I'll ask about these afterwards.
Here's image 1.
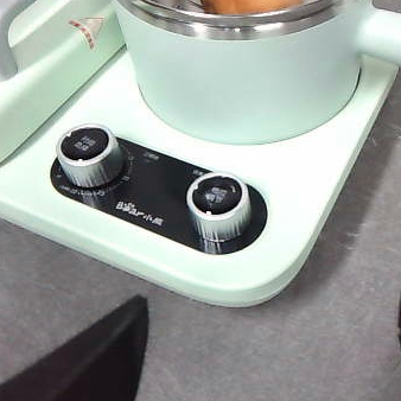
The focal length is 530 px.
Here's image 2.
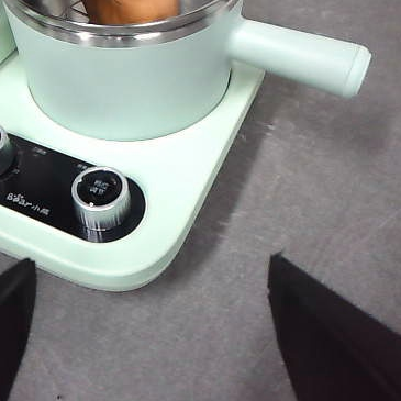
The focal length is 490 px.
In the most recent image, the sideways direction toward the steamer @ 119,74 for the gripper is left.
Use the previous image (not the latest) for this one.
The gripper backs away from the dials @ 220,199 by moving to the right.
